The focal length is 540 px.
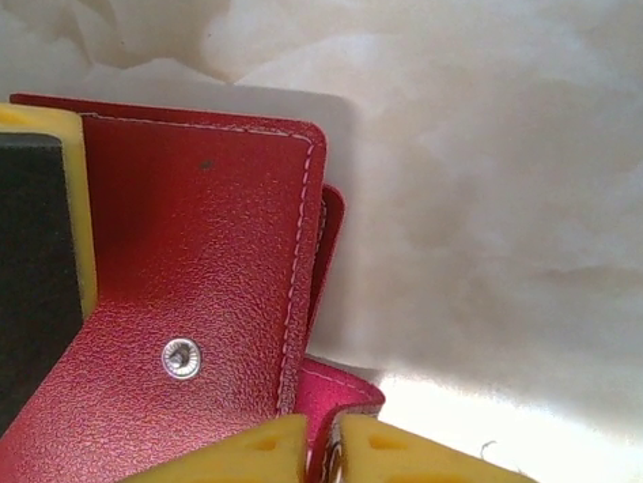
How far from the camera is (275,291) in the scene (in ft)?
0.36

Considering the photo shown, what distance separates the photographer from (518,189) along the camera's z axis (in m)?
0.11

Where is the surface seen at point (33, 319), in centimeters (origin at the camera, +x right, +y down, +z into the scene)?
(-4.6, 1.2, 8.4)

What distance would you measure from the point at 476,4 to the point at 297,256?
0.06 metres

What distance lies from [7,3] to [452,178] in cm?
11.1

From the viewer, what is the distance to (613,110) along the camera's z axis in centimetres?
10.6

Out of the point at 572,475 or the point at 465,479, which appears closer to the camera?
the point at 465,479

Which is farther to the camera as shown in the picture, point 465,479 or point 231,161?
point 231,161

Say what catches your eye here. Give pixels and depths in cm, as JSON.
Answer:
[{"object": "metal snap stud", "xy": [181, 355], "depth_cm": 11.5}]

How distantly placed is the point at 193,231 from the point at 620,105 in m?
0.09

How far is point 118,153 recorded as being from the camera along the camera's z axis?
111mm

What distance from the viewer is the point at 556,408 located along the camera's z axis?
119 millimetres

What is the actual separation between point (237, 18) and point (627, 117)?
0.08 m

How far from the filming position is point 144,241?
112 mm

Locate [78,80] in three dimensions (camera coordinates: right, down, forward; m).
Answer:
(-0.057, -0.038, 0.125)

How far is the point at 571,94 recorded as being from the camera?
107 millimetres

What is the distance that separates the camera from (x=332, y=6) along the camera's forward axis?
0.11 meters
